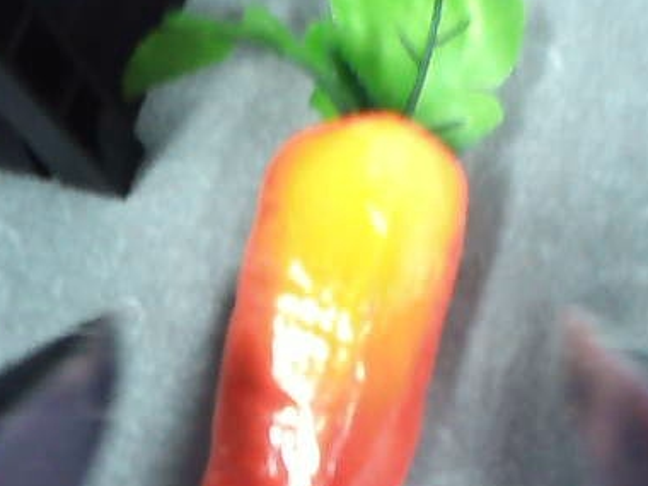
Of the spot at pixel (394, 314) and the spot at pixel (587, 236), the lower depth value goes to the spot at pixel (394, 314).
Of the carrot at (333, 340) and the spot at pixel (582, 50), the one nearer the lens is the carrot at (333, 340).
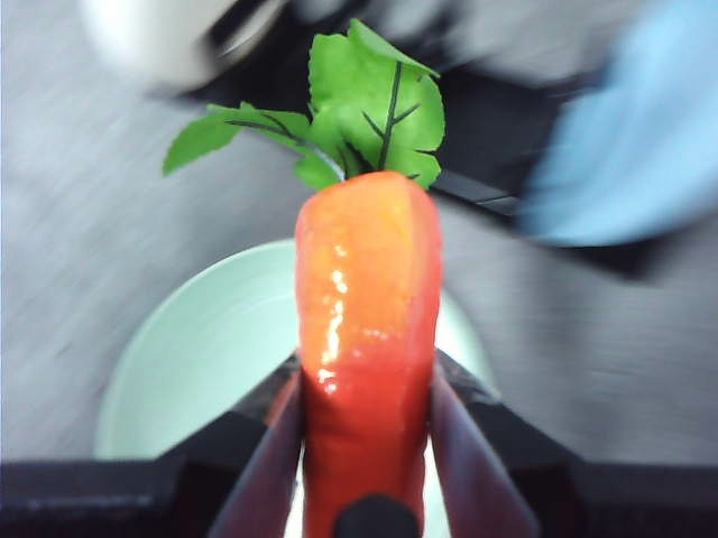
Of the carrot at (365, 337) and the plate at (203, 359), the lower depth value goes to the carrot.
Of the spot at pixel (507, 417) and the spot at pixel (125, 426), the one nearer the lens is the spot at pixel (507, 417).
